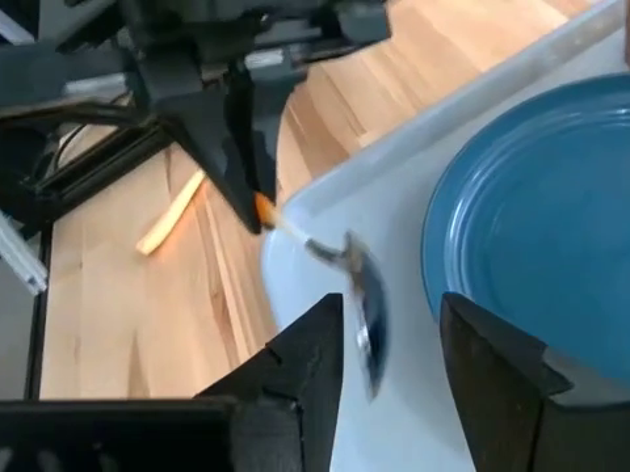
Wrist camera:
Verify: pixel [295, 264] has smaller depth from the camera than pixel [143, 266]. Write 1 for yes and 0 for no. 1
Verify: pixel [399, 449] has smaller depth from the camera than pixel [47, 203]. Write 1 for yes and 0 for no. 1
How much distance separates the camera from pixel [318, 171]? 422 millimetres
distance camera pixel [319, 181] 380 millimetres
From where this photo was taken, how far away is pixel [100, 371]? 430 millimetres
